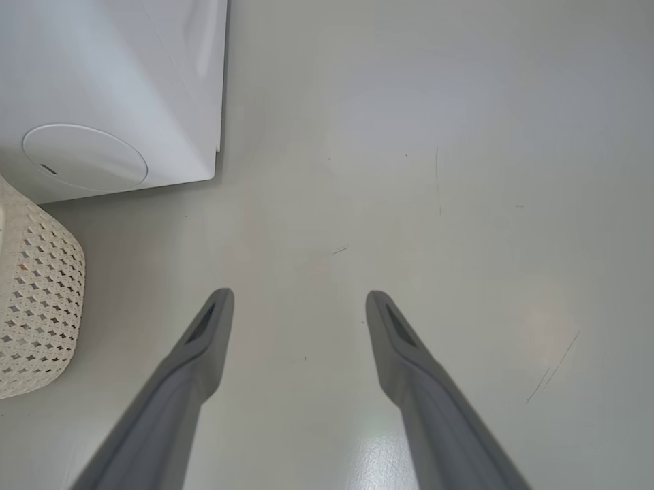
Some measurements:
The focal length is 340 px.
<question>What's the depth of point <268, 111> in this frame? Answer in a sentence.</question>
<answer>It's 38.6 cm away.</answer>
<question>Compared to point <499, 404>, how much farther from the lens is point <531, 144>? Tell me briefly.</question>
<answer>By about 7.5 cm.</answer>
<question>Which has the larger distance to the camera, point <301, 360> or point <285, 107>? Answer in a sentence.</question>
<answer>That's point <285, 107>.</answer>
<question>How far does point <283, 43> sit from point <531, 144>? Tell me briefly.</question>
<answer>Just about 31.2 cm.</answer>
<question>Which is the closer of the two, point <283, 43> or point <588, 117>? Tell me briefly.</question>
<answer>Looks like point <588, 117>.</answer>
